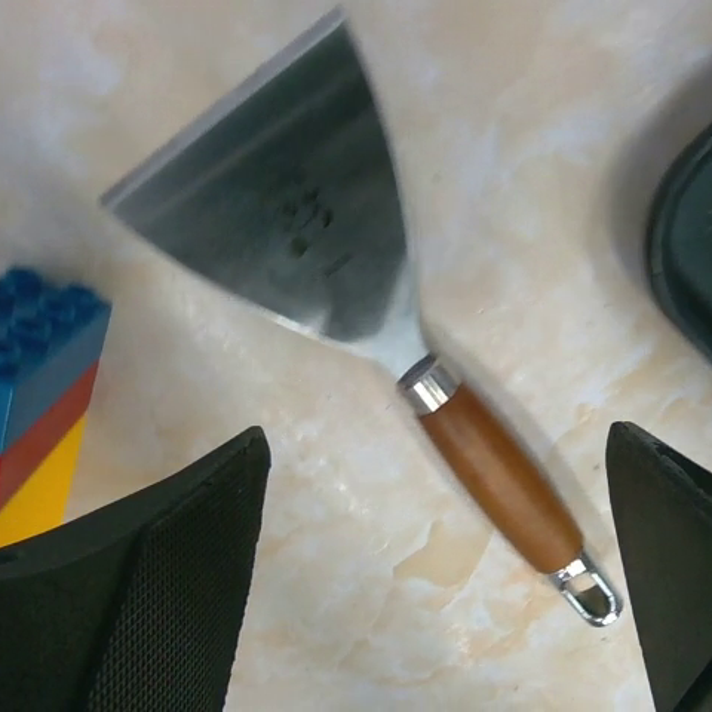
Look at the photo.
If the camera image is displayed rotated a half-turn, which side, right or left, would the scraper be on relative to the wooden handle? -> right
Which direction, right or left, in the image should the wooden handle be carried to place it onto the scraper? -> left
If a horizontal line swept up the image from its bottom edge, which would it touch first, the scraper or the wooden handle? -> the wooden handle
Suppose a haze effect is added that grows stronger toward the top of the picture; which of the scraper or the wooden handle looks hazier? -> the scraper
